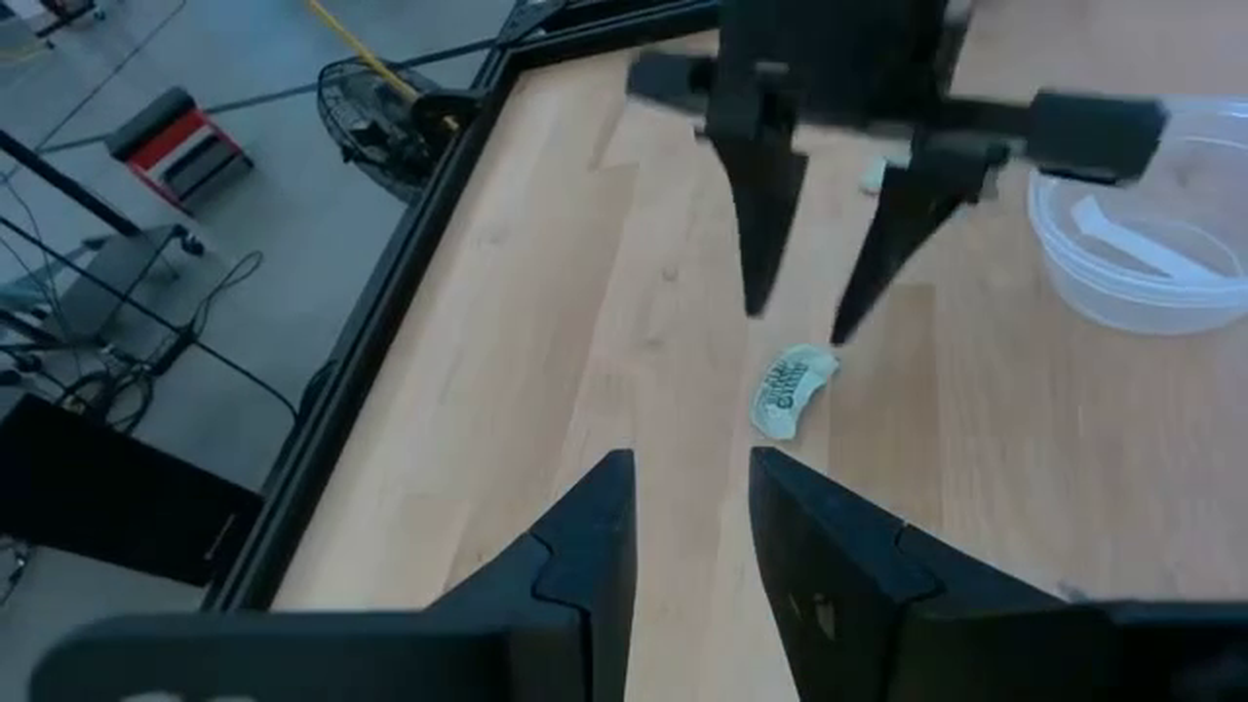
Query: For my lab report, what is the width of the green-white packet?
Result: 2.6 centimetres
Query: How far back from the lens is the green-white packet?
Result: 31.7 centimetres
Query: how long is the green-white packet actually, not in the image
Result: 5.6 centimetres
